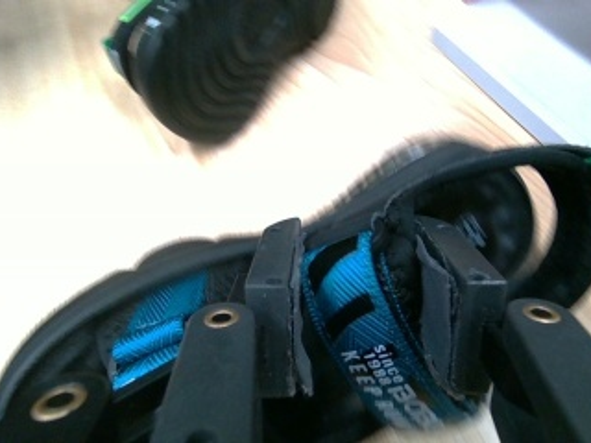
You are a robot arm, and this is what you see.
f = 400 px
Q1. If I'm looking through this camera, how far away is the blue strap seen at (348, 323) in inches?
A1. 3.7

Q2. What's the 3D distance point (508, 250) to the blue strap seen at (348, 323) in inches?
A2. 2.1

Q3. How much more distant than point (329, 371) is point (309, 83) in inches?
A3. 6.2

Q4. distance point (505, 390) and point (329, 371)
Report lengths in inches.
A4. 1.7

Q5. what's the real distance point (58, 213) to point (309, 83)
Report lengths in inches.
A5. 6.4

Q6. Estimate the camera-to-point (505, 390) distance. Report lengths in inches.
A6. 2.4

